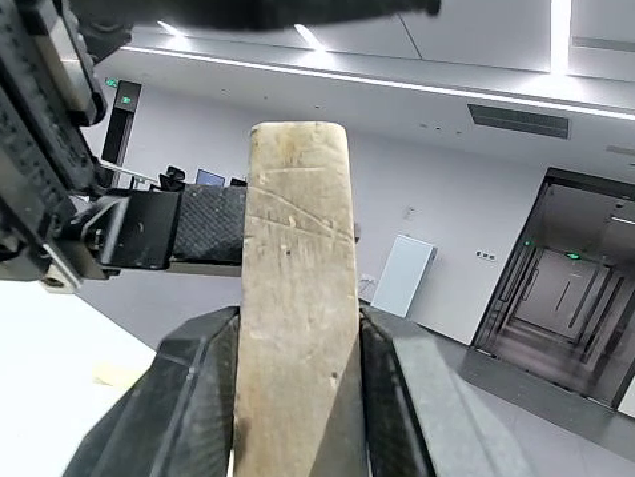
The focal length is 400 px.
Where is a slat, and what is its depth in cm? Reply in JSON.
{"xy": [296, 201], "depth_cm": 10.6}
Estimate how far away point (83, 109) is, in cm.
12.5
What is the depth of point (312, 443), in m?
0.084
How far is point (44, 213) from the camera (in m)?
0.114
